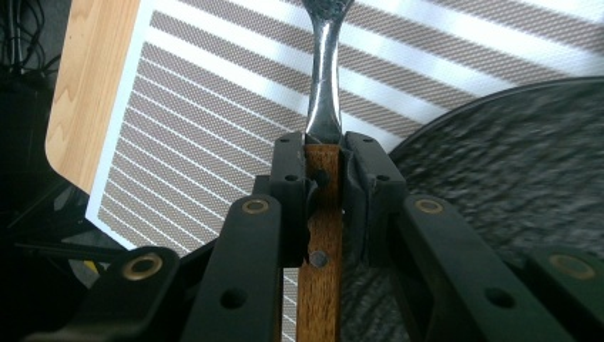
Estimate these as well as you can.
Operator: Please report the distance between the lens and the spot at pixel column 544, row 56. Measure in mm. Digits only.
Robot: 142
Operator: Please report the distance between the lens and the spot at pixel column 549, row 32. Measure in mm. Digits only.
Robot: 140
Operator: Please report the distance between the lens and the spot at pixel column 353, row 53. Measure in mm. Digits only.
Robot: 172
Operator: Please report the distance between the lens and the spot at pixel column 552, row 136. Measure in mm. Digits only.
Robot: 131
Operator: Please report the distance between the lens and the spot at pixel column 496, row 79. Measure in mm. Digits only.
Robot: 149
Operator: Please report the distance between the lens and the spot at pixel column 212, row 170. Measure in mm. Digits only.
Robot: 214
